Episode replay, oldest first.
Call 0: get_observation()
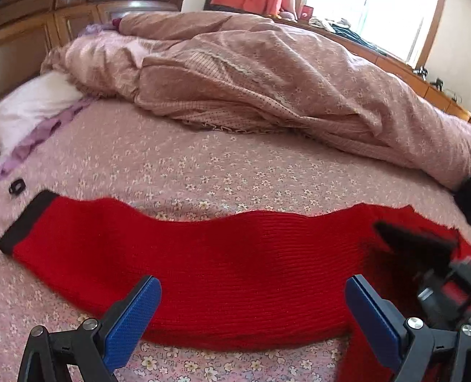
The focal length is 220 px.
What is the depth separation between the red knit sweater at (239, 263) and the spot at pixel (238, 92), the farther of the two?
Around 15.5 centimeters

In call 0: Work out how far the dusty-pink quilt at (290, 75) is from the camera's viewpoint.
Around 34.1 centimeters

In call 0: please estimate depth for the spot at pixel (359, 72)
Around 32.5 centimeters

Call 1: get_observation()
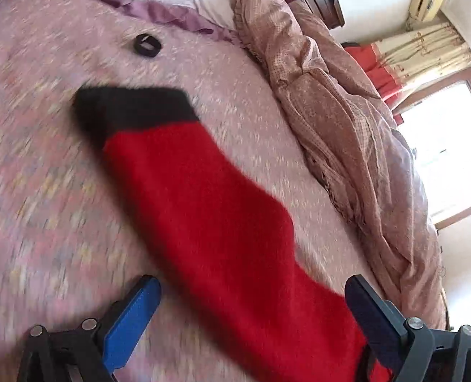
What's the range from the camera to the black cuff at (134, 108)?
Around 12.7 centimeters

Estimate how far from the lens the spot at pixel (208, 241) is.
Around 12.9 centimeters

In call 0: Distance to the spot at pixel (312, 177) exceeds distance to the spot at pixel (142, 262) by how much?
Around 15.1 centimeters

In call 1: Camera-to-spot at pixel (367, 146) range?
Around 35.3 centimeters

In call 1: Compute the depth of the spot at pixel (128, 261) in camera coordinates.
Around 9.8 centimeters

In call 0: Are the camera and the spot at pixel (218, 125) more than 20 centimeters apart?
Yes

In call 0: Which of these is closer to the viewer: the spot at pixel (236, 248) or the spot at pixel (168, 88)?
The spot at pixel (236, 248)

